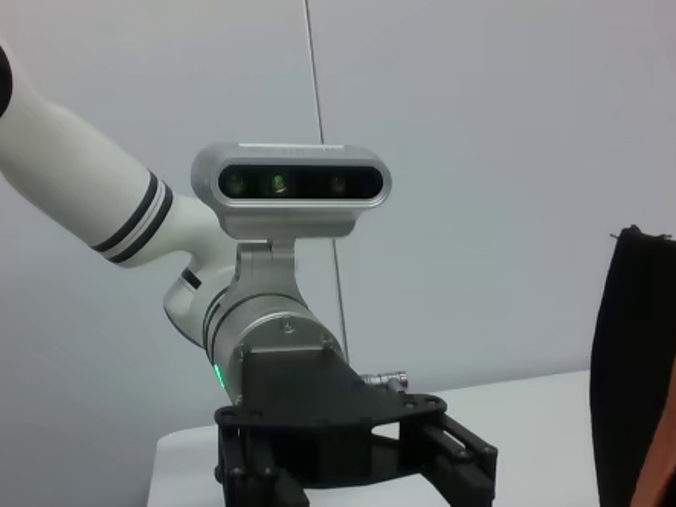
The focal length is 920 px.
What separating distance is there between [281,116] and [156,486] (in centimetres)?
35.6

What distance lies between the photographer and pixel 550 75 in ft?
2.921

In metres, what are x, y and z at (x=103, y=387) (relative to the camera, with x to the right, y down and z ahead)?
(-0.223, 0.127, 0.868)

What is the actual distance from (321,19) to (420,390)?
36.6 centimetres

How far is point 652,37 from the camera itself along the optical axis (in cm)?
89.9

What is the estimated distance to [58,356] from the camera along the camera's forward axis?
0.862 meters

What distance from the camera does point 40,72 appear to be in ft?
2.722

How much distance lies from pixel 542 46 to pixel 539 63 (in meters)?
0.015

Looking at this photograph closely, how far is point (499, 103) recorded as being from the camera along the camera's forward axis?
0.887 metres

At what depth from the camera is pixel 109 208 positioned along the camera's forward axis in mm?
568

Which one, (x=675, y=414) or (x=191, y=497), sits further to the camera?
(x=191, y=497)

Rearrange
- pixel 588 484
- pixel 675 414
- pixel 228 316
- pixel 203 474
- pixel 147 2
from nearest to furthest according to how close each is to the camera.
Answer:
pixel 675 414 < pixel 228 316 < pixel 588 484 < pixel 203 474 < pixel 147 2

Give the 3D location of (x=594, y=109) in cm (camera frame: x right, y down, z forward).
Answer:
(24.5, -13.7, 90.0)

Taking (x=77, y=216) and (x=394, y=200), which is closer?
(x=77, y=216)

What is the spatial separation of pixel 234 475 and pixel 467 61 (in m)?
0.596

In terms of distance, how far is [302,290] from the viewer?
882mm

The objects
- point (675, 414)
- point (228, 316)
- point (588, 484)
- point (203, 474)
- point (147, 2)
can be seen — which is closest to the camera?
point (675, 414)

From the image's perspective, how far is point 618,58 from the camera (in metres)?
0.897

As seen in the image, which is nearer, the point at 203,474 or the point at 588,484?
the point at 588,484

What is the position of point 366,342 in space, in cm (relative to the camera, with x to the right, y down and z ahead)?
(2.8, 8.7, 89.5)

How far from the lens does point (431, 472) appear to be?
16.15 inches

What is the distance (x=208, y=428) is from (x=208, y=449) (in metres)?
0.067

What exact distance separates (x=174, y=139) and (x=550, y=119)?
355 millimetres
